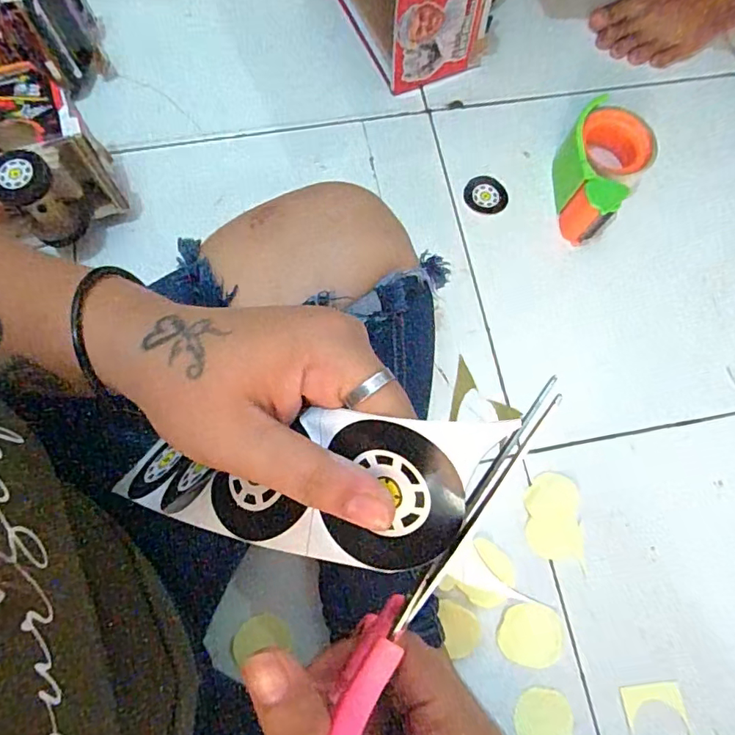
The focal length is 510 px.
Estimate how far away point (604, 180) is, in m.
0.52
